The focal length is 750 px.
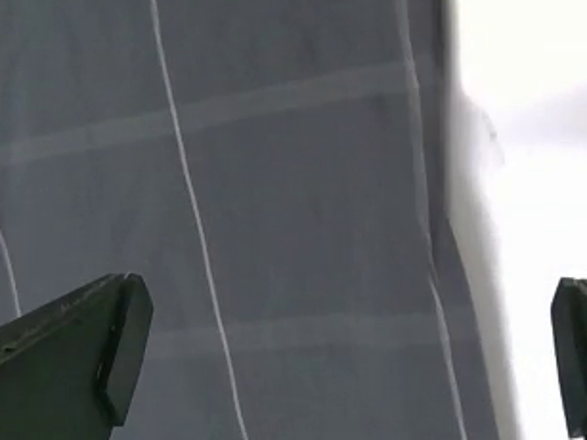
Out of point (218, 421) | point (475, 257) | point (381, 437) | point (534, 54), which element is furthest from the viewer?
point (218, 421)

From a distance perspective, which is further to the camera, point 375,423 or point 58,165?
point 58,165

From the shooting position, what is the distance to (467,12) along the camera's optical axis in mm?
239

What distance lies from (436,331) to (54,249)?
0.17m

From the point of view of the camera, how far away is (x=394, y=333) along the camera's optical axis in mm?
275

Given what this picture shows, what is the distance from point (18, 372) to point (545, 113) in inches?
7.29

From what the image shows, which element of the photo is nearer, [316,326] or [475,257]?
[475,257]

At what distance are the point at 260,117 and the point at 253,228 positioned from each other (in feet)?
0.14

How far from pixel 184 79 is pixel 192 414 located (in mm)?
137

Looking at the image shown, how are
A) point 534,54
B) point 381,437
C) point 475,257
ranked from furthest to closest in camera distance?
point 381,437, point 475,257, point 534,54

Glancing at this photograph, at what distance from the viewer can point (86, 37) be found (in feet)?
0.97

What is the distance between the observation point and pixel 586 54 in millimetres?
228

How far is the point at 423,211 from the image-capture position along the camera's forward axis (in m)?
0.26

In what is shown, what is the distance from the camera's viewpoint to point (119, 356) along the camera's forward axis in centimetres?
14.6

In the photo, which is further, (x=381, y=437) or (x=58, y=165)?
(x=58, y=165)

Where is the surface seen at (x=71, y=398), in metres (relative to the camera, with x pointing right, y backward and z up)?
(-0.035, -0.126, -0.029)

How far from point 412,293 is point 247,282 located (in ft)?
0.21

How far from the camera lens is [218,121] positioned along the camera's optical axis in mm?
283

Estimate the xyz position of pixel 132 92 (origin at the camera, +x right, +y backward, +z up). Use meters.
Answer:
(-0.061, -0.294, 0.049)

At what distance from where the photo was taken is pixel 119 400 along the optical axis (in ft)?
0.49

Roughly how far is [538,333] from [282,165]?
0.11 m

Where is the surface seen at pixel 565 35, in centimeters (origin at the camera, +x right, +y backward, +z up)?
(8.6, -22.9, 5.9)

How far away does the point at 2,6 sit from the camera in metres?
0.31
